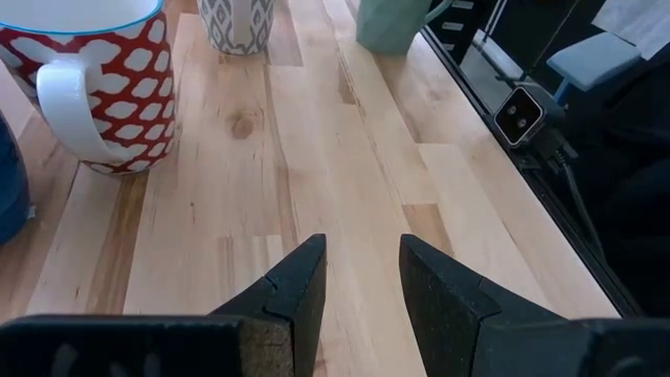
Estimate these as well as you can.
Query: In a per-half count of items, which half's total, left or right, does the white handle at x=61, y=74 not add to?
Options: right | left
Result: right
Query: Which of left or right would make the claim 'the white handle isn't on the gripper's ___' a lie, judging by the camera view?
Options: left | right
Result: left
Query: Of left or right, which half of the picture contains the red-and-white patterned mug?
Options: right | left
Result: left
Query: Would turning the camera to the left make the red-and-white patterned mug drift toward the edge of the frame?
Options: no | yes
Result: no
